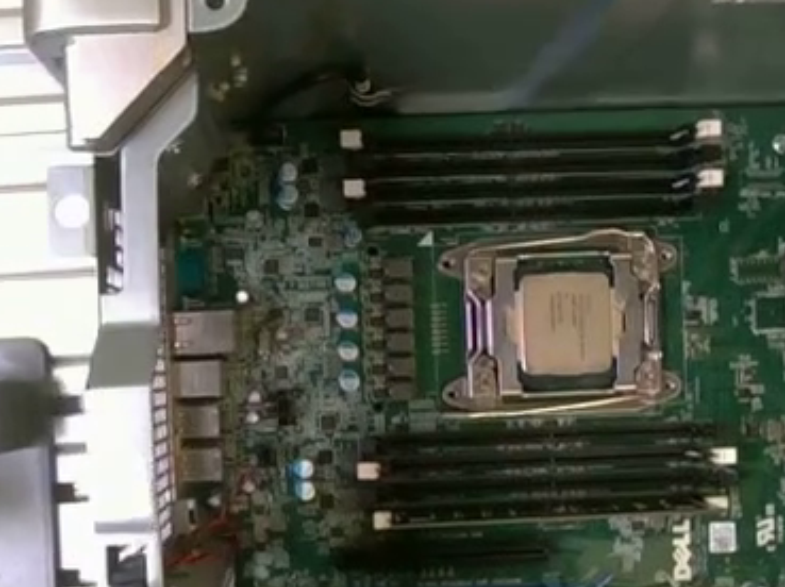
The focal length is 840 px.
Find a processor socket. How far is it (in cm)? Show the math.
Pixel: (564, 309)
Edges: (466, 325), (658, 319)
Size in pixels = √((658 − 466)² + (325 − 319)²) = 192 px
Physical size ≈ 8.1 cm
Distance = focal length × physical size ÷ size in pixels = 840 × 8.1 ÷ 192 = 35.4 cm
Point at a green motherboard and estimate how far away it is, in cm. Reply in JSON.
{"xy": [573, 515], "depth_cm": 35.2}
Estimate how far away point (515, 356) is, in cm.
35.1
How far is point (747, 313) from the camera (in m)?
0.355
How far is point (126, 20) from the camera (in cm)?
20.7
